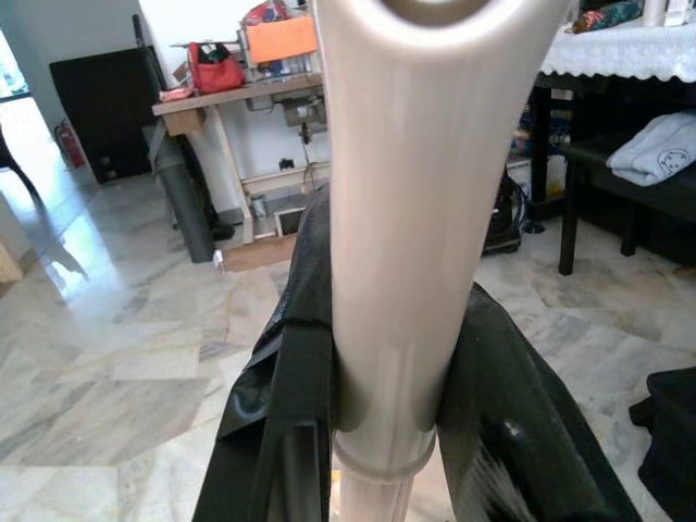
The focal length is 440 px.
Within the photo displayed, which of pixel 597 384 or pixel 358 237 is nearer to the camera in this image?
pixel 358 237

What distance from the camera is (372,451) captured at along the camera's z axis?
8.7cm

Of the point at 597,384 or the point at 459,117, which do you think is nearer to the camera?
the point at 459,117

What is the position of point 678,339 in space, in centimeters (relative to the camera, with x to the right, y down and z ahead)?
(81.5, 20.2, 110.7)

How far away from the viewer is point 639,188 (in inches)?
40.18

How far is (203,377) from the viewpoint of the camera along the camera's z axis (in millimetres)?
1264

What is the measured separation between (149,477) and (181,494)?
0.101 metres

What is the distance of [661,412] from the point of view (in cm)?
76.0

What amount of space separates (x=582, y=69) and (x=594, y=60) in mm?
43

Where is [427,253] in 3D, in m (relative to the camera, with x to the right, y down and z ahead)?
(0.010, -0.001, 0.058)

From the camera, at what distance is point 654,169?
0.954 meters

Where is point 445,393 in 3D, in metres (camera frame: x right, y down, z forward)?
(0.016, 0.023, 0.074)

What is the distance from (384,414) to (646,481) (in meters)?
0.998

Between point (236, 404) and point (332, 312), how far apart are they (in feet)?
0.065

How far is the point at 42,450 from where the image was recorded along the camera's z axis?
1.117 m

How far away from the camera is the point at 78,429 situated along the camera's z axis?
1.163 m

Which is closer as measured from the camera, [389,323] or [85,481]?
[389,323]

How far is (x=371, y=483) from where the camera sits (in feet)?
0.323

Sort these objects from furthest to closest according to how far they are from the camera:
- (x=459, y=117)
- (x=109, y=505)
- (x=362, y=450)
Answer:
(x=109, y=505)
(x=362, y=450)
(x=459, y=117)

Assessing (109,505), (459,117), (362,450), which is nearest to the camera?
(459,117)

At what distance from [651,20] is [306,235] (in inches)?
51.28

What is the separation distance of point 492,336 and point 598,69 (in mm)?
1316

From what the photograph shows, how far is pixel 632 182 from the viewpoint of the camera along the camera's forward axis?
3.341 ft
